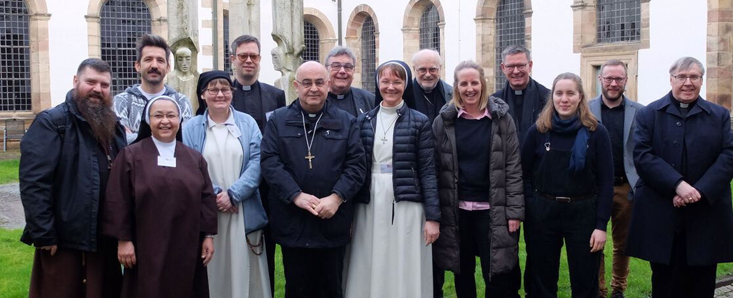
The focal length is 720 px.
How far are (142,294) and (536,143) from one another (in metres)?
2.29

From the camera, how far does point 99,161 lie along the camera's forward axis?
142 inches

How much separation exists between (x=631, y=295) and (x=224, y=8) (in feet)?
61.0

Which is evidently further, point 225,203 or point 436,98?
point 436,98

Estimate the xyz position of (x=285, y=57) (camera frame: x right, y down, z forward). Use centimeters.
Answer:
(-116, -130, 1027)

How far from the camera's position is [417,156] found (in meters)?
4.10

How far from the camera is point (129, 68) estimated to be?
20.5 meters

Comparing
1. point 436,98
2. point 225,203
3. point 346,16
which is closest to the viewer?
point 225,203

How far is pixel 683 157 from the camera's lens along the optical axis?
13.0 ft

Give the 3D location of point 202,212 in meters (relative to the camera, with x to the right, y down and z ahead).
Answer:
(-0.84, 0.33, 3.68)

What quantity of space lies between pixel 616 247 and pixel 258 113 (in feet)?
8.75

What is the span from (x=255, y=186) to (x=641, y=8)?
1363 cm

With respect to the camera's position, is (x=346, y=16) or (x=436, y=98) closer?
(x=436, y=98)

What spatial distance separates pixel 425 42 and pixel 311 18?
15.2 ft

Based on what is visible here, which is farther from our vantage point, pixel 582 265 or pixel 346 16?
pixel 346 16

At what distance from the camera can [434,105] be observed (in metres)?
4.84

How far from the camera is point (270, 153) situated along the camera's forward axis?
3.98 m

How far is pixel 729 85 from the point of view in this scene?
1466cm

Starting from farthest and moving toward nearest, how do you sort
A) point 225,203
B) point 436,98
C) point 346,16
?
1. point 346,16
2. point 436,98
3. point 225,203

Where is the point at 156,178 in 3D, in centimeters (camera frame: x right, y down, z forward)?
(-103, 15, 353)

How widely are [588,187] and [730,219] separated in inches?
31.4

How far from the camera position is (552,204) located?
4.02 meters

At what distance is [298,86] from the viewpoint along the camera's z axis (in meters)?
4.08
